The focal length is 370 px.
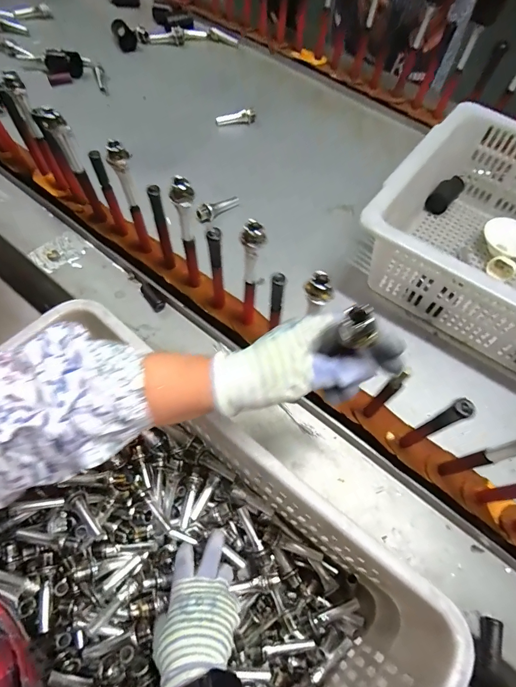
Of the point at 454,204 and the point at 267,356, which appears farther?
the point at 454,204

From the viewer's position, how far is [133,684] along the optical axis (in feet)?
1.353

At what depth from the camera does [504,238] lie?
0.665m

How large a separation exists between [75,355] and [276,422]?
278 millimetres

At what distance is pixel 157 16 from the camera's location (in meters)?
1.085

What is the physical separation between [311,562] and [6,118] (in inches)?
42.87

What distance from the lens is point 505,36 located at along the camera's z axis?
0.723 metres

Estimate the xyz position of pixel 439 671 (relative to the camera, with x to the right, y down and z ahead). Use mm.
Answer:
(148, 269, 285)

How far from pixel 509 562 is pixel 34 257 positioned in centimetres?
80.3

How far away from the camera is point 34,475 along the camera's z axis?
0.921 ft

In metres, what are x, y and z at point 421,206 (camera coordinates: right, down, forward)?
(0.300, -0.246, 0.702)

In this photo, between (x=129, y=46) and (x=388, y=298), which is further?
(x=129, y=46)

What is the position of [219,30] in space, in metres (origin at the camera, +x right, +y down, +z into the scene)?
(-0.102, -0.813, 1.035)

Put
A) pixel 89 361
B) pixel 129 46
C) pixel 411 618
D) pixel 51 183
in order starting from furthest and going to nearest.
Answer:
pixel 129 46 → pixel 51 183 → pixel 411 618 → pixel 89 361

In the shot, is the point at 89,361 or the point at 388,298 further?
the point at 388,298

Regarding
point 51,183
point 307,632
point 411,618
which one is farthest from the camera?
point 51,183

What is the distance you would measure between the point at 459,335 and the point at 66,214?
682mm

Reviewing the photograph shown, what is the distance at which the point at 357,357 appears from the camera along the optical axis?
0.291m

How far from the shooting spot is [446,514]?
442mm

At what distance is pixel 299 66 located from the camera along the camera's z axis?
3.162 feet

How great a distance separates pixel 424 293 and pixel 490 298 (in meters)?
0.092

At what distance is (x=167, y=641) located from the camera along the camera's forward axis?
371 millimetres

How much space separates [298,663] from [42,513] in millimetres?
395
